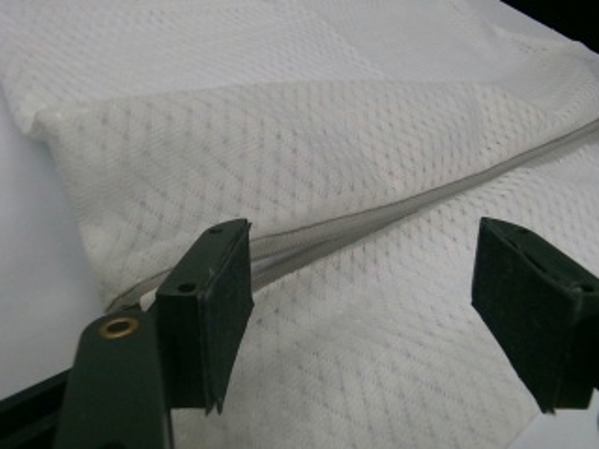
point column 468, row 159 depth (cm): 19
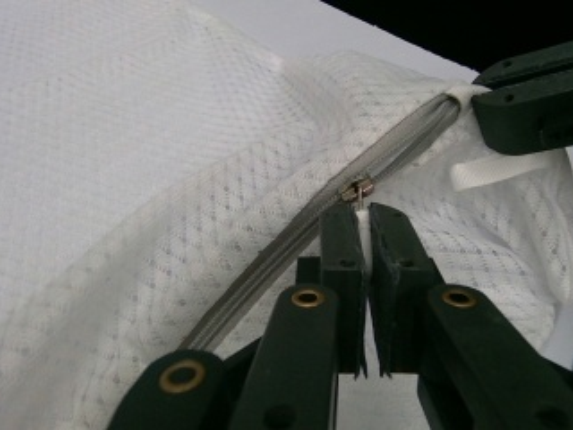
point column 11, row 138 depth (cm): 20
